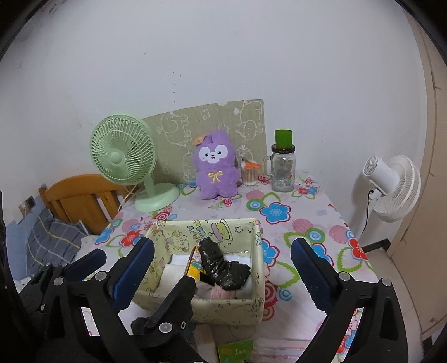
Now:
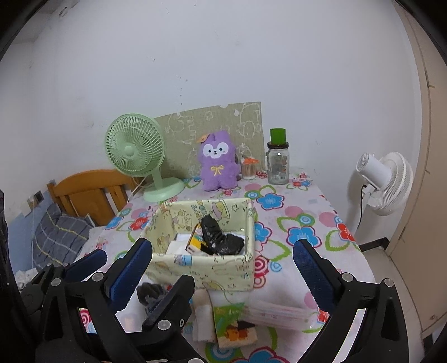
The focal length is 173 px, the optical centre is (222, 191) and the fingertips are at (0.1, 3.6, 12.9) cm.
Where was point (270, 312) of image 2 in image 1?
[281, 353]
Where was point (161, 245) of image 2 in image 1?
[155, 271]
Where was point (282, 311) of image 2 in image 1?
[294, 350]
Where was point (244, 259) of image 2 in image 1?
[255, 304]
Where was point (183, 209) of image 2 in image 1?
[178, 229]
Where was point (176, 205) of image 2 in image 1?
[170, 226]
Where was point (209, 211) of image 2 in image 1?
[208, 232]
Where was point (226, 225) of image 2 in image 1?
[228, 247]
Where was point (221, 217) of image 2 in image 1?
[223, 239]
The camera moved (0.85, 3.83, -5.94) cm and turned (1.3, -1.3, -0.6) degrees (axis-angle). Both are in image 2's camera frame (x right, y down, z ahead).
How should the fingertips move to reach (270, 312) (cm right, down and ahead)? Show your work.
Match in image 1: (281, 353)
Lens distortion: too large to triangulate
Depth by eye ≈ 18.4 cm
Right of the camera ≈ 6.6 cm
Down from the camera ≈ 16.4 cm
From the fingertips = (right, down, depth) - fingertips = (6.6, 16.4, 18.4) - (0.1, 3.6, 12.9) = (6.5, 12.8, 5.5) cm
Between the fingers? no
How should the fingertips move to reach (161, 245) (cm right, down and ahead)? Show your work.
Match in image 1: (155, 271)
Lens distortion: too large to triangulate
Depth by eye ≈ 32.8 cm
Right of the camera ≈ -12.4 cm
Down from the camera ≈ 11.1 cm
From the fingertips = (right, down, depth) - fingertips = (-12.4, 11.1, 32.8) - (0.1, 3.6, 12.9) = (-12.5, 7.5, 19.9) cm
Between the fingers? no
